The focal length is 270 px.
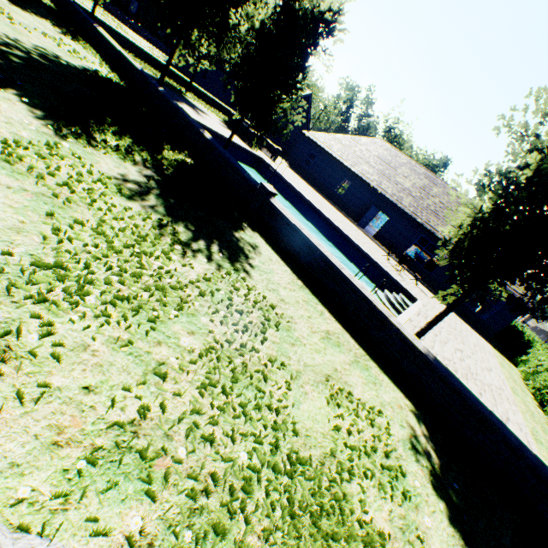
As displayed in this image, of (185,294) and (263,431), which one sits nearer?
(263,431)

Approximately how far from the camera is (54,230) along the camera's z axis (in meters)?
3.17

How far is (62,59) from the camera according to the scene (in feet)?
28.4

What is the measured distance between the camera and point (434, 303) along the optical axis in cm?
1780

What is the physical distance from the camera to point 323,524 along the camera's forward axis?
2.49m

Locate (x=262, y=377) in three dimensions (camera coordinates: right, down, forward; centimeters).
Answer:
(-15, 132, 349)

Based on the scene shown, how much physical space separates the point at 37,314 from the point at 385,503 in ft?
13.6

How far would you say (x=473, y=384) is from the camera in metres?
9.09

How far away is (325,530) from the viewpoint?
2506 mm

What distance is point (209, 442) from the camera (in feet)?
8.13

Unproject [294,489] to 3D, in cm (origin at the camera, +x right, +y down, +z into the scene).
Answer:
(20, 206, 262)

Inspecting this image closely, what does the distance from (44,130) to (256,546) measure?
6.60 metres

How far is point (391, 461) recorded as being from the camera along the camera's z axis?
378 cm

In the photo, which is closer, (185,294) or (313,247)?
(185,294)

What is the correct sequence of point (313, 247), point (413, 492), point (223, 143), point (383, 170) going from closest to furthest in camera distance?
point (413, 492)
point (313, 247)
point (223, 143)
point (383, 170)

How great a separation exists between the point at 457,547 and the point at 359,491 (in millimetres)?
1603

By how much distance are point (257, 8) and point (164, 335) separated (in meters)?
8.74

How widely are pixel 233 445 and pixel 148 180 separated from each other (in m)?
5.28

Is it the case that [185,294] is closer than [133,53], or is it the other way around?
[185,294]

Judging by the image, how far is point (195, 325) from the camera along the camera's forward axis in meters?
3.47

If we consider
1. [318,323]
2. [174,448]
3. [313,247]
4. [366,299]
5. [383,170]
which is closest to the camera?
[174,448]

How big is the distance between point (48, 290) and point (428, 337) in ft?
36.4

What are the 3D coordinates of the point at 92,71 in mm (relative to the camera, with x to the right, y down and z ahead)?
(-6438, -7165, 9695)
